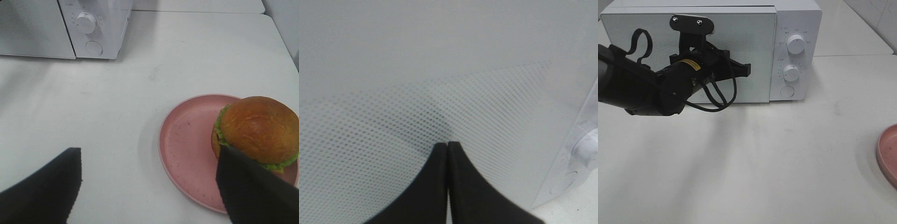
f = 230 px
**Question:** Does the pink plate at (186,149) sit on the left-hand side of the gripper in this picture?
**Answer:** no

**Question:** remaining TCP advance to the burger at (257,126)? Tell me briefly.
**Answer:** 17.3 centimetres forward.

**Question:** Quick check: fingertips to the pink plate at (186,149), along the approach axis, how far? Tell me briefly.
**Answer:** The pink plate at (186,149) is 23.5 centimetres ahead.

